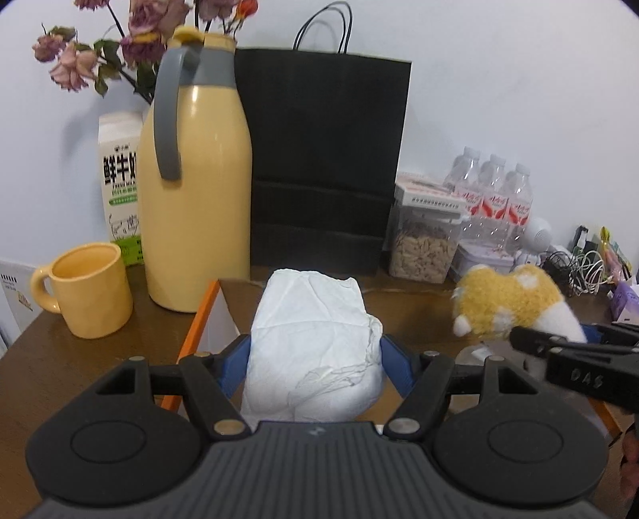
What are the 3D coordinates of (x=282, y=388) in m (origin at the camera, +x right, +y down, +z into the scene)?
(-0.016, 0.054, 0.124)

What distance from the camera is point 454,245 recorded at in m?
0.426

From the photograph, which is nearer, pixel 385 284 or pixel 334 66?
pixel 334 66

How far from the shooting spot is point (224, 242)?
31.0 centimetres

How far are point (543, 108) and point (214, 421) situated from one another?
2.341 ft

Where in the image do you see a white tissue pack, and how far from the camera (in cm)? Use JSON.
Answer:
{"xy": [316, 331], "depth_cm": 14.4}

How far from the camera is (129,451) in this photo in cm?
4.3

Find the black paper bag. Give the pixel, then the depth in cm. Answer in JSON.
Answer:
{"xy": [324, 160], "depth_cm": 39.2}

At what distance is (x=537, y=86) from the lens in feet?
1.315

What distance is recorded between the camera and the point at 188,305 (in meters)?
0.316

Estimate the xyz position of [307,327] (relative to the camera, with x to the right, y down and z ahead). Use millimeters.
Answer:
(-5, 30, 147)

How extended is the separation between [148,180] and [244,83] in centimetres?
20.2

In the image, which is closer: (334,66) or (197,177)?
(197,177)

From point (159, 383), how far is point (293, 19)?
1.778 ft

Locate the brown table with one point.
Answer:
[60,359]

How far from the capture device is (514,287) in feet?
0.602

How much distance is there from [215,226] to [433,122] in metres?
0.414

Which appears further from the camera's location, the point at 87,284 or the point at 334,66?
the point at 334,66

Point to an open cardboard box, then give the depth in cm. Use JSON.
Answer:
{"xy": [216, 315], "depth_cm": 24.1}

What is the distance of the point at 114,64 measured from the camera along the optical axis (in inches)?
10.94

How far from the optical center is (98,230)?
54.4 cm
